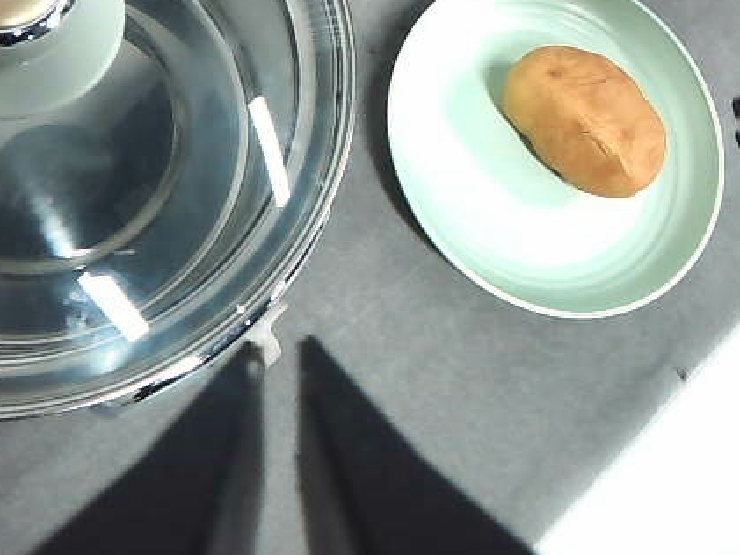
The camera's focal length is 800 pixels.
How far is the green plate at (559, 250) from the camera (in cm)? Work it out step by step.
Actual size ≈ 20.6 cm
Edge pixels: (426, 11), (687, 272)
Size in the image = √((687 - 426)² + (272 - 11)²) = 369 px
Depth = focal length × actual size / size in the image = 800 × 20.6 / 369 = 44.7 cm
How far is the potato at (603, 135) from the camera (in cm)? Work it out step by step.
Actual size ≈ 9.4 cm
Edge pixels: (525, 57), (649, 181)
Size in the image = √((649 - 525)² + (181 - 57)²) = 175 px
Depth = focal length × actual size / size in the image = 800 × 9.4 / 175 = 43.0 cm
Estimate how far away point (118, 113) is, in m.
0.39
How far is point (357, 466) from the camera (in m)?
0.09
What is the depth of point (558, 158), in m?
0.45
